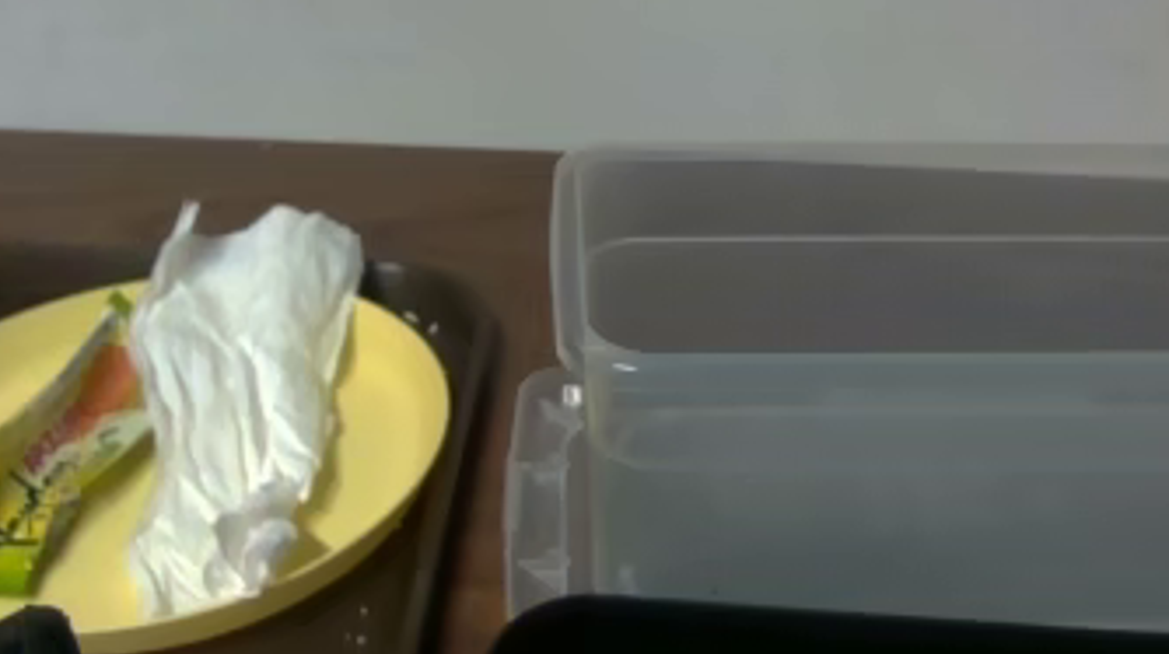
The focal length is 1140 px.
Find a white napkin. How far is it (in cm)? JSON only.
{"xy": [246, 306], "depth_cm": 40.5}
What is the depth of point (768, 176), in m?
0.377
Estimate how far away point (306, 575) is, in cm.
31.7
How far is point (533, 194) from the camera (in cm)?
57.6
